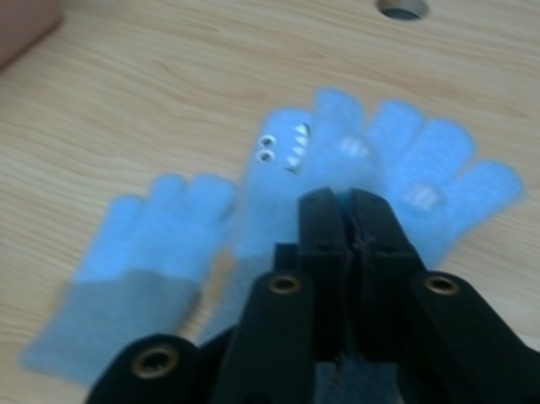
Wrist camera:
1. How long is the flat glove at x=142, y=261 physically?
127 mm
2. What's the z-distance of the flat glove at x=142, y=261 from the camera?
208 mm
